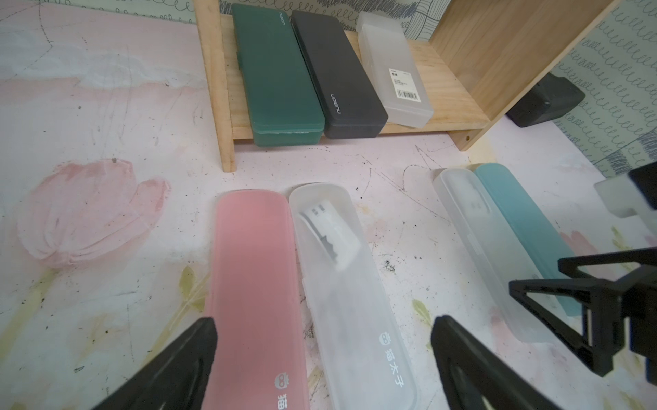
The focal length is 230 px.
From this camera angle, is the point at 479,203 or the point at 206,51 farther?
the point at 479,203

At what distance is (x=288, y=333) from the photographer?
19.2 cm

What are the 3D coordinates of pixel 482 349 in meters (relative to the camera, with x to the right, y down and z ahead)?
(0.051, 0.045, 0.075)

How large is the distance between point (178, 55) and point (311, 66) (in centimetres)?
23.5

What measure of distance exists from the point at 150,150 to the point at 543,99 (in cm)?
67.5

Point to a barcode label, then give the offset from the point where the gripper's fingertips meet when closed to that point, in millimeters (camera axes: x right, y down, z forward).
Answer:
(395, 75), offset (91, -198, 198)

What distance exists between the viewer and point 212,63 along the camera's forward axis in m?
0.169

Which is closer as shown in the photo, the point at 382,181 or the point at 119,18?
the point at 382,181

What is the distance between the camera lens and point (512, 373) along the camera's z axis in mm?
66

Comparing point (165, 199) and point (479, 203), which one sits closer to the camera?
point (165, 199)

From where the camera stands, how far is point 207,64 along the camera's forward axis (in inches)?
6.63

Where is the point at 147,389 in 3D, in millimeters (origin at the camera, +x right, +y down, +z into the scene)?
(-47, 48, 62)

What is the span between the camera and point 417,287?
259mm

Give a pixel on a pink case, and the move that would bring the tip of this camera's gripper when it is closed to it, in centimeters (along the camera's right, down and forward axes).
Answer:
[256, 284], offset (-6.0, 2.1, 11.0)

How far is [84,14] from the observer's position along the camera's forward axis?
1.129 ft

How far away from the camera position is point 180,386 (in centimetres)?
7.8

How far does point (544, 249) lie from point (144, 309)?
1.523 ft

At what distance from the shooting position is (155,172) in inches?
9.84

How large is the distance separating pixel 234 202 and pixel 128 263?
0.328 ft
